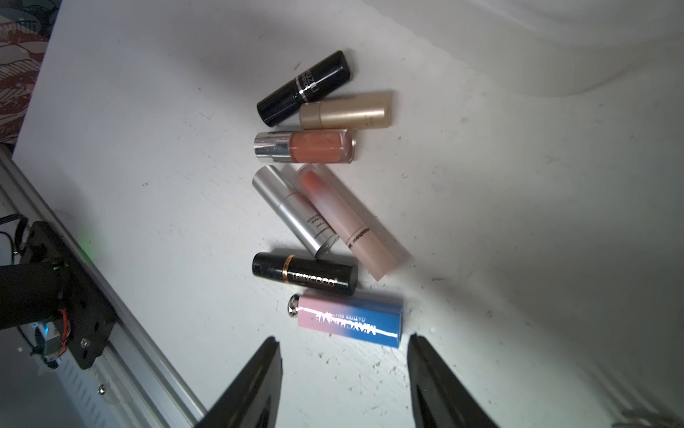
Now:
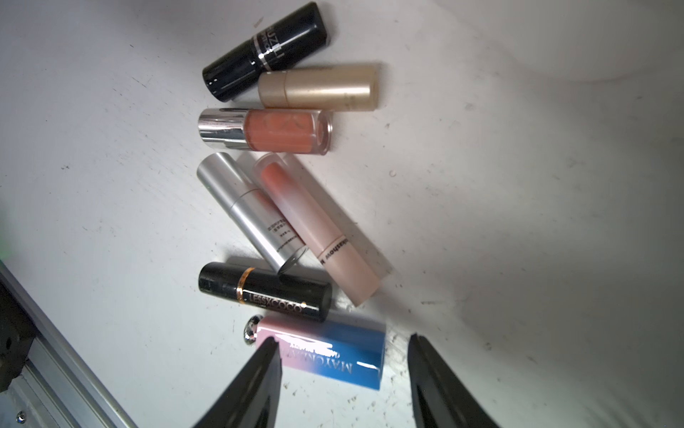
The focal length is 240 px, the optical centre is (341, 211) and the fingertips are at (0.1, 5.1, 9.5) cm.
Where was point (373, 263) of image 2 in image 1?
[391, 248]
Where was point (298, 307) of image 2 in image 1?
[331, 283]
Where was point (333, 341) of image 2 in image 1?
[360, 310]
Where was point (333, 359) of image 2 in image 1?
[360, 328]
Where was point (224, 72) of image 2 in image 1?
[273, 104]
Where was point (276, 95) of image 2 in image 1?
[313, 120]
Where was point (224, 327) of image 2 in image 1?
[269, 307]
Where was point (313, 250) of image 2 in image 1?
[342, 237]
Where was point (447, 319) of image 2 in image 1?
[454, 291]
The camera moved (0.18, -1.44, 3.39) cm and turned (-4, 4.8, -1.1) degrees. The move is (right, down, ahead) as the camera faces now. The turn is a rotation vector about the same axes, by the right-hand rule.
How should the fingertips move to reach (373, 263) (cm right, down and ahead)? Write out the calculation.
Match in image 1: (391, 248)
Lens distortion: small
Corrected for the turn = (391, 248) rotated by (4, -4.8, 1.1) degrees = (369, 231)
Parallax in y = 231 - 263 = -32 px
Pixels from centre = 231 - 211 = 20 px
Depth = (focal length * move down - pixels from centre * move ahead) / parallax = (240 * (-1.44) - 20 * 3.39) / (-32) = (-345.6 - 67.8) / (-32) = -413.4 / (-32) = 12.9 cm
Right of the camera ~ 1.7 cm
Down from the camera ~ 2.6 cm
From the fingertips = (right, down, depth) - fingertips = (1.7, 2.6, 12.9) - (0.1, 5.1, 9.5) = (1.6, -2.5, 3.4) cm
Between the fingers? no
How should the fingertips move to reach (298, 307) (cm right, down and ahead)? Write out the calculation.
Match in image 1: (331, 283)
Lens distortion: small
Corrected for the turn = (331, 283) rotated by (4, -4.8, 1.1) degrees = (310, 265)
Parallax in y = 265 - 307 = -42 px
Pixels from centre = 265 - 211 = 54 px
Depth = (focal length * move down - pixels from centre * move ahead) / parallax = (240 * (-1.44) - 54 * 3.39) / (-42) = (-345.6 - 183.06) / (-42) = -528.66 / (-42) = 12.6 cm
Right of the camera ~ -2.3 cm
Down from the camera ~ 4.7 cm
From the fingertips = (right, down, depth) - fingertips = (-2.3, 4.7, 12.6) - (0.1, 5.1, 9.5) = (-2.4, -0.4, 3.1) cm
Between the fingers? no
